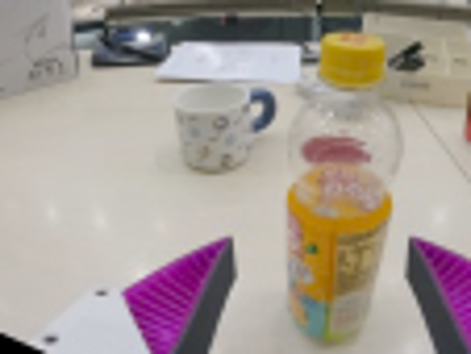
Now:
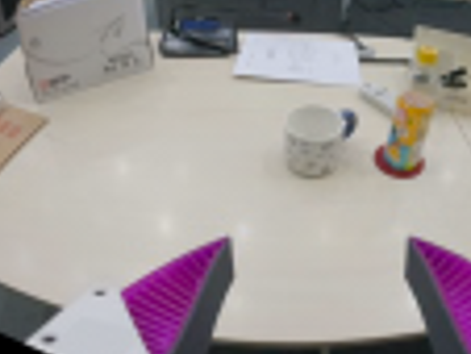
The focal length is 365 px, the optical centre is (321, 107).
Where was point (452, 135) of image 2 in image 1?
[414, 127]
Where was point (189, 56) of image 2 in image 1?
[119, 65]
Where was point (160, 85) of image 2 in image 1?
[83, 91]
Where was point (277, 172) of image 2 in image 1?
[170, 167]
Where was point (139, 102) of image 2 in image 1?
[53, 104]
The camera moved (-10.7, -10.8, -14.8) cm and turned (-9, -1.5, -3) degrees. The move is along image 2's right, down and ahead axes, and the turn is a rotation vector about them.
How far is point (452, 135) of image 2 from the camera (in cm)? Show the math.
Same point in image 1: (414, 127)
Lens distortion: too large to triangulate
Depth by eye ≈ 69.9 cm
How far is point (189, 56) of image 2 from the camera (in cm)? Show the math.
Same point in image 1: (119, 65)
Lens distortion: too large to triangulate
Depth by eye ≈ 88.7 cm
